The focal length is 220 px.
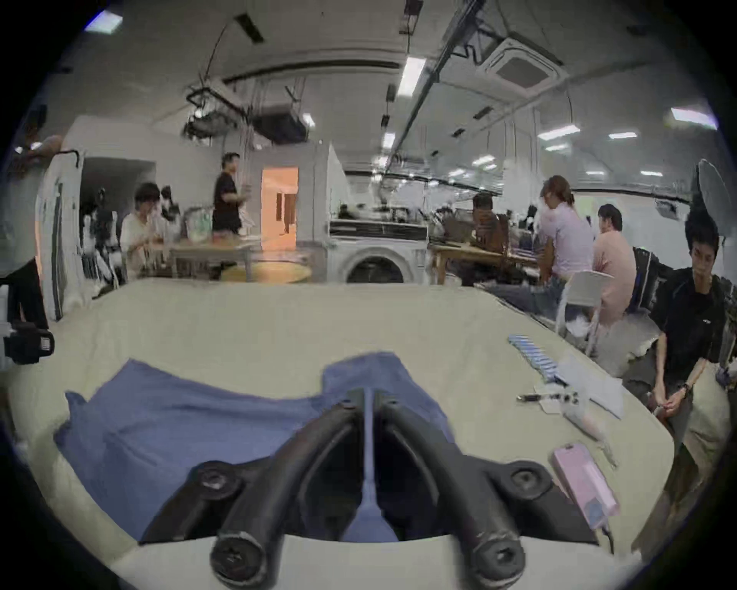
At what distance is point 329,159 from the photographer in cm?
539.7

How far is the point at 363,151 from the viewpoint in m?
6.193

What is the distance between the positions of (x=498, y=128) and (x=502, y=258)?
22.427ft

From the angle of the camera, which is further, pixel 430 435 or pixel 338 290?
pixel 338 290

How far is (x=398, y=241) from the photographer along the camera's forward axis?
48.45 inches

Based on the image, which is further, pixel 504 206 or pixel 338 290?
pixel 504 206

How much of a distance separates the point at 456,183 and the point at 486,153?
63.67 inches

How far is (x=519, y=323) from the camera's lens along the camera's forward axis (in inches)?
25.25

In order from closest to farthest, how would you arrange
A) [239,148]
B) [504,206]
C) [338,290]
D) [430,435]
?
[430,435], [338,290], [239,148], [504,206]

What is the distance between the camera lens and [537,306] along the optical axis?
3.227 ft

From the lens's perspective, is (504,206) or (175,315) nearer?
(175,315)

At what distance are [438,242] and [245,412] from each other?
53.35 inches

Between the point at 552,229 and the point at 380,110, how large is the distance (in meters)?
7.262

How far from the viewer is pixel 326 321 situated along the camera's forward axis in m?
0.603

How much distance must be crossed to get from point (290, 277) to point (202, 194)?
16.364ft

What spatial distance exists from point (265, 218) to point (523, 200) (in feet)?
24.457

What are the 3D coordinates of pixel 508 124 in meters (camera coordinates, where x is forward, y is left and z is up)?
(4.255, -4.148, 5.057)

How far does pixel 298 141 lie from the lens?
4981mm

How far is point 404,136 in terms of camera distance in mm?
5752

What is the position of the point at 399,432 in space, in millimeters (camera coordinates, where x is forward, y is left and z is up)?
(71, -11, -51)

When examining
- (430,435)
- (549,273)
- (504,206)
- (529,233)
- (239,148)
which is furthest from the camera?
(504,206)

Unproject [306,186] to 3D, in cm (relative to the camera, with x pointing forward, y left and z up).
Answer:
(550.6, 174.2, 307.0)

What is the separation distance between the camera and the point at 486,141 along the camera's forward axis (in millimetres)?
5338
